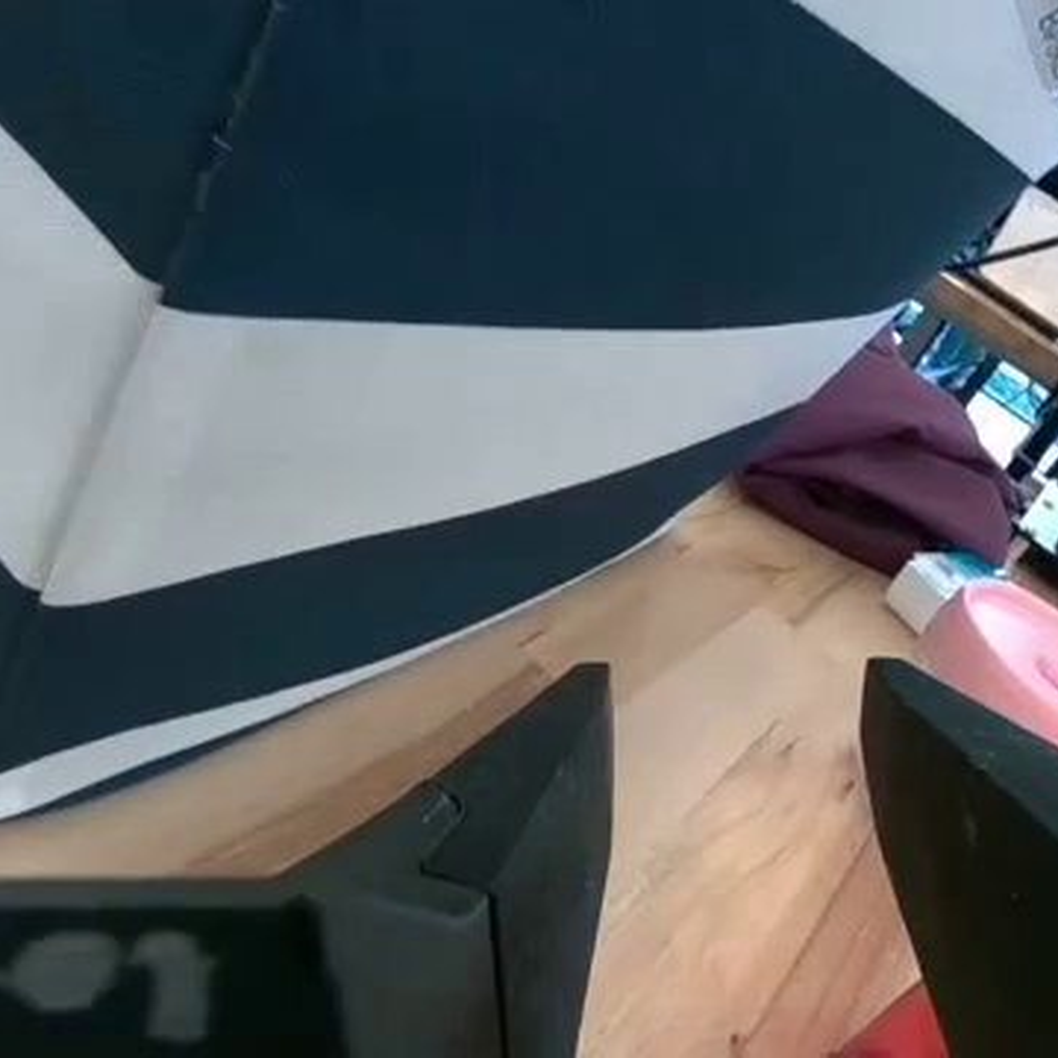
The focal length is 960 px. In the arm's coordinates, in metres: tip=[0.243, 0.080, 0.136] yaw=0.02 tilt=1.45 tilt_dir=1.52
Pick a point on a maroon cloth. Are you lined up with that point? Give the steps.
Maroon cloth: pixel (874, 474)
Going straight down, the gripper lands: below the picture
Error right in the picture: about 0.168 m
Error up in the picture: about 0.405 m
Picture right, in the arm's axes = (cos(yaw), sin(yaw)) = (cos(0.02), sin(0.02)) = (1.000, 0.020)
Picture up, in the arm's axes = (-sin(yaw), cos(yaw)) = (-0.020, 1.000)
Move = error right * picture right + error up * picture up = 0.168 * (1.000, 0.020) + 0.405 * (-0.020, 1.000) = (0.160, 0.408) m
Goal = tip + move = (0.243, 0.080) + (0.160, 0.408) = (0.403, 0.488) m
Length of the move = sqrt(0.160^2 + 0.408^2) = 0.438 m
Lined up (within 0.02 m)? 0.438 >= 0.02, so no
